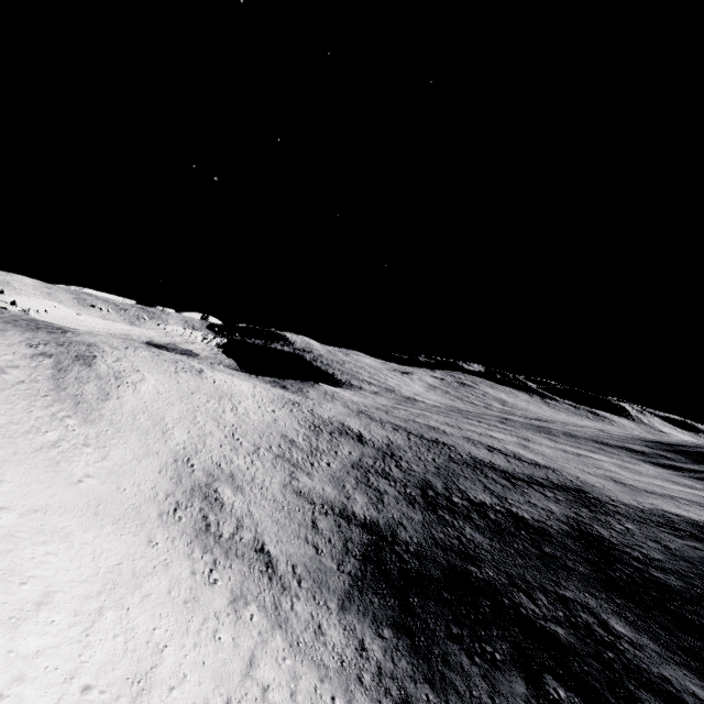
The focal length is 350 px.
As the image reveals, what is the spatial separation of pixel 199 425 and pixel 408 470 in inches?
1422

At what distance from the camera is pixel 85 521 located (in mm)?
28047

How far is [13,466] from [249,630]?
75.2ft

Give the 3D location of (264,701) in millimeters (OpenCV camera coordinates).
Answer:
(-5178, 20681, 20844)

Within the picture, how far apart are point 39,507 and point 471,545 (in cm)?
4402

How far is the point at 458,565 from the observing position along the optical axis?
39812 millimetres

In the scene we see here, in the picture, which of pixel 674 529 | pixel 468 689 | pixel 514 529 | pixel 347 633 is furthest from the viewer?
pixel 674 529

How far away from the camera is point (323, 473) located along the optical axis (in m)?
54.4

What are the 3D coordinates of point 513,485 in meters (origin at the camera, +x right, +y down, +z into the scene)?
(29.53, 24.49, 64.50)

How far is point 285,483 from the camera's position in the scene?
4809 cm

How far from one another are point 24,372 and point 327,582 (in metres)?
41.8

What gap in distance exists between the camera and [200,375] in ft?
226

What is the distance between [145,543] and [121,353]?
132 ft

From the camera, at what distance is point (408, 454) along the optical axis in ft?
233

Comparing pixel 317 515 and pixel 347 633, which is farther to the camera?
pixel 317 515

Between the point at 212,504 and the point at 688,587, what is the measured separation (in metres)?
53.3

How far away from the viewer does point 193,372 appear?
68.4 metres

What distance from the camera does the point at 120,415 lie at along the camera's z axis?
43969mm

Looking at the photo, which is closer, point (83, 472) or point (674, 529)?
point (83, 472)

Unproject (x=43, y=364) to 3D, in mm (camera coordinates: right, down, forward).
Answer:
(-39144, 1605, 44656)

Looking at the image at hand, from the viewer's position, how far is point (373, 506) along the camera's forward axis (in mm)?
49031

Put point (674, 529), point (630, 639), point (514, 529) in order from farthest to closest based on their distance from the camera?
point (674, 529)
point (514, 529)
point (630, 639)

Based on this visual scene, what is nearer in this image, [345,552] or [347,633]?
[347,633]
